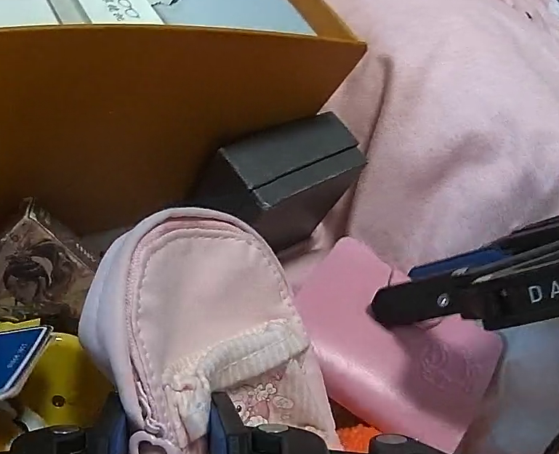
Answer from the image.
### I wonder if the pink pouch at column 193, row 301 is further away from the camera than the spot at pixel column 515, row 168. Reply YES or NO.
NO

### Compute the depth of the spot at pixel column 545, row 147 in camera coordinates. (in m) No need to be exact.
0.28 meters

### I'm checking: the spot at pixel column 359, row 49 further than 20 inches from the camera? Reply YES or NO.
NO

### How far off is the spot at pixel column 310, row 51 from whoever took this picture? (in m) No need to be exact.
0.22 meters

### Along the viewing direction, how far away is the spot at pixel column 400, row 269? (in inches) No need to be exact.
11 inches

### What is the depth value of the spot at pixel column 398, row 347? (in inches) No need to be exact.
10 inches

